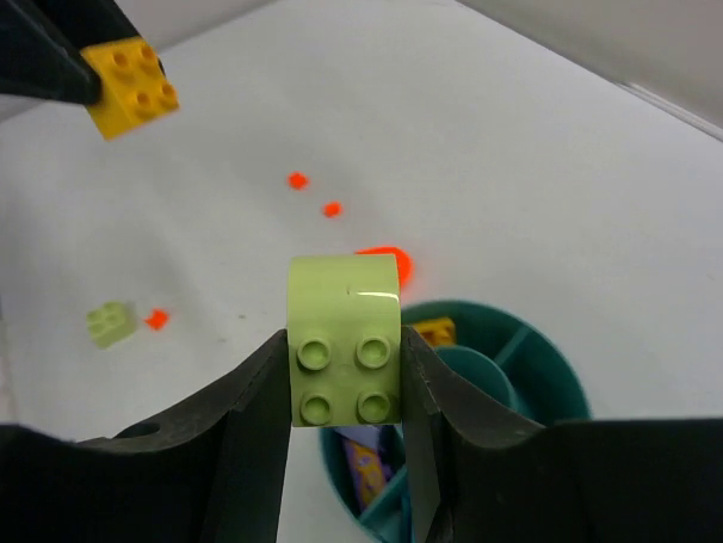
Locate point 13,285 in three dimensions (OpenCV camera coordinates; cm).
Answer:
(-36.8, 1.5, 49.5)

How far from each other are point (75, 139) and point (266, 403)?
2.243 ft

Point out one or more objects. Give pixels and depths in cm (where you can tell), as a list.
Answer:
- pale yellow-green brick [345,338]: 13.1 cm
- yellow brick [432,333]
- dish [564,371]: 26.3 cm

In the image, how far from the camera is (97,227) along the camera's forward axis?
0.528 m

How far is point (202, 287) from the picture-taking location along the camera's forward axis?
457mm

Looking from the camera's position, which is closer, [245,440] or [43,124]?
[245,440]

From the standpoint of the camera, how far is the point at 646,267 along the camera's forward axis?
0.396 meters

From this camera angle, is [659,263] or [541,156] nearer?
[659,263]

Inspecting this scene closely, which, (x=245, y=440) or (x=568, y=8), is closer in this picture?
(x=245, y=440)

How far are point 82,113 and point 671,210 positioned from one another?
0.742m

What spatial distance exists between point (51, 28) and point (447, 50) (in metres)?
0.543

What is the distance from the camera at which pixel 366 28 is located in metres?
0.691

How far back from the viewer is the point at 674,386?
0.337 m

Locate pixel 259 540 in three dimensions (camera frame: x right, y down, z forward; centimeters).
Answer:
(-2.0, 5.3, 9.2)

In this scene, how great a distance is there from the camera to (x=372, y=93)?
59.4 cm

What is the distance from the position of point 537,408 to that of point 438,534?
250 millimetres

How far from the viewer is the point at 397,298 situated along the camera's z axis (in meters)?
0.132

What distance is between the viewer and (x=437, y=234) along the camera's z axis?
45.0 cm
